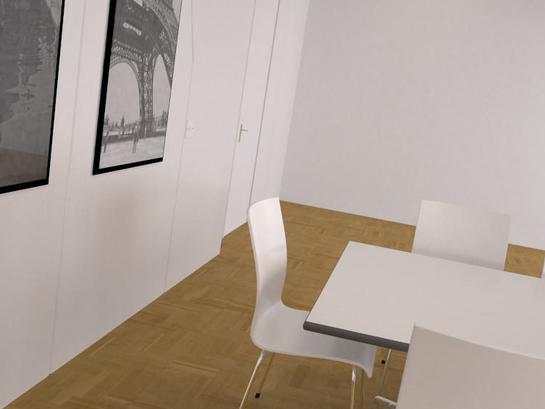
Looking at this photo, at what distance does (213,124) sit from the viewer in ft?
14.5

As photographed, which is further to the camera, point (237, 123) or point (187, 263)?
point (237, 123)

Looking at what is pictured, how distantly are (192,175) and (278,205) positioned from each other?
1606mm

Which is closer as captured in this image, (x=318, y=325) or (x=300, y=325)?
(x=318, y=325)

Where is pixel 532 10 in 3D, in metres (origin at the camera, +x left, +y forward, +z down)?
(-2.92, 7.10, -2.18)

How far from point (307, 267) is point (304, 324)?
3.29 m

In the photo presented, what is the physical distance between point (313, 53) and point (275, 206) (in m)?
5.38

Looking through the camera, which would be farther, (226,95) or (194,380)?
(226,95)

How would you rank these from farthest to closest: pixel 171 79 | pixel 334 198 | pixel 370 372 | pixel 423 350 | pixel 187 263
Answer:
pixel 334 198 > pixel 187 263 > pixel 171 79 > pixel 370 372 > pixel 423 350

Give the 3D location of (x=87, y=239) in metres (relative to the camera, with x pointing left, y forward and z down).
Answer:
(0.85, 2.97, 0.16)

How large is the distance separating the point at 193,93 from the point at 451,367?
2.88m

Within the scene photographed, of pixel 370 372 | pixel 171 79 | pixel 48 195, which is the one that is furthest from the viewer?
pixel 171 79

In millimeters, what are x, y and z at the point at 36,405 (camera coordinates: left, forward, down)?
(943, 2606, 802)

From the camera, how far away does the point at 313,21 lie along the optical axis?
7.67m

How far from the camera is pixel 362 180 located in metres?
7.81

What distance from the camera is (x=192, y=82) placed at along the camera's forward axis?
390 cm

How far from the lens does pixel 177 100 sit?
372 centimetres

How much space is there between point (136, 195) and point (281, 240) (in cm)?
105

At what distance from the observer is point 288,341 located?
2.41 meters

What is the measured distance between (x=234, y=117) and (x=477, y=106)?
145 inches

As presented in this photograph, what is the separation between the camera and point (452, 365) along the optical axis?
4.62 ft

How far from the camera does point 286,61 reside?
23.2 ft

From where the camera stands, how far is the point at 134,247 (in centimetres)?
351
